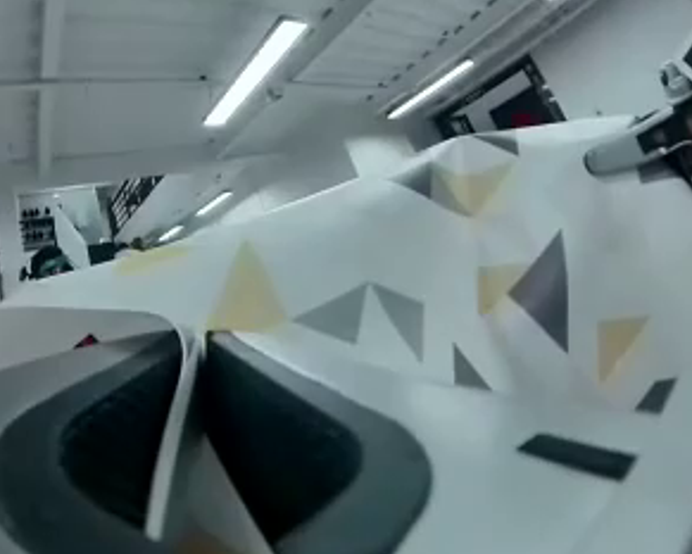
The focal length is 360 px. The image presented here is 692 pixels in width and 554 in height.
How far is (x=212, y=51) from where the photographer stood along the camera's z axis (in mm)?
2283

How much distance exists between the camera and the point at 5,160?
2303 mm

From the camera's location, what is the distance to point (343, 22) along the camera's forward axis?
7.975 ft

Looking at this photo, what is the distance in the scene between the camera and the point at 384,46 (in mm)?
3469

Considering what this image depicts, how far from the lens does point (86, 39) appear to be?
4.895 feet

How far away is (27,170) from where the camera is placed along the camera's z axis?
2555 mm

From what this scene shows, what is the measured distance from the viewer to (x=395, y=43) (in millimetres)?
3547

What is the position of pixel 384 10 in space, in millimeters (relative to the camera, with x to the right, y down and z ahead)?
(515, -2301, 2779)

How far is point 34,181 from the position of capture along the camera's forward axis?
2.626 metres

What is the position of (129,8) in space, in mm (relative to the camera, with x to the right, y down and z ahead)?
(-1190, -1574, 1445)

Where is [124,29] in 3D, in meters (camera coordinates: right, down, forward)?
(-1.317, -1.544, 1.594)

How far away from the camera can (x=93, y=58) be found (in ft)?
5.546
